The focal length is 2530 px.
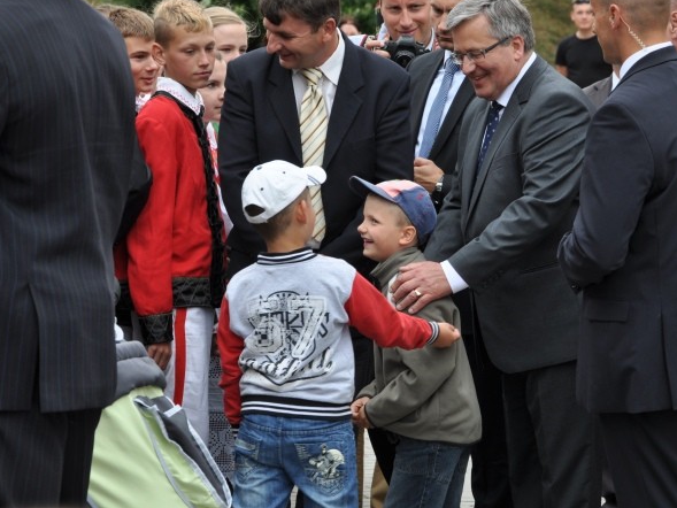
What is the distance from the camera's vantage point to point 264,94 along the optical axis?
10212 mm

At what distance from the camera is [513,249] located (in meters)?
9.34

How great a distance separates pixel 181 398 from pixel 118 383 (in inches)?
90.6

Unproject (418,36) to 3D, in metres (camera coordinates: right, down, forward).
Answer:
(0.41, -1.12, 12.94)

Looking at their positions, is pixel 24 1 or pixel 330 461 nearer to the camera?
pixel 24 1

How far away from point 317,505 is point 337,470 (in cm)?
16

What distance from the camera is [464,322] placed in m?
10.5

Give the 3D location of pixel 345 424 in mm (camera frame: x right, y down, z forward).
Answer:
(24, 593, 8786)

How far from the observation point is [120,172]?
6872 millimetres

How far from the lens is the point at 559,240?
31.7 feet

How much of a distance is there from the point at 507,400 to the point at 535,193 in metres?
1.02

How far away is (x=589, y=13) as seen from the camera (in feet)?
99.5

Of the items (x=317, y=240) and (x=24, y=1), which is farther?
(x=317, y=240)

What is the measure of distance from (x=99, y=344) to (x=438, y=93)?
4.89m

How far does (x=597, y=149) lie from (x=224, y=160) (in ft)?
8.06

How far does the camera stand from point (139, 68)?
1099 centimetres

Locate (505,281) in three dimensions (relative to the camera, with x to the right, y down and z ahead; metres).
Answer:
(0.64, 0.10, 9.67)

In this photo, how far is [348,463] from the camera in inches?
342

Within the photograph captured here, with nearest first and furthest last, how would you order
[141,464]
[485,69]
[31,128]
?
1. [31,128]
2. [141,464]
3. [485,69]

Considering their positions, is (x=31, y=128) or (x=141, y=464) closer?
(x=31, y=128)

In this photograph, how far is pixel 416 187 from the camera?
9701mm

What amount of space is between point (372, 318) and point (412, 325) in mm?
211

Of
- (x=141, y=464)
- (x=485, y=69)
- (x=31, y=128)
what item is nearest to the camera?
(x=31, y=128)
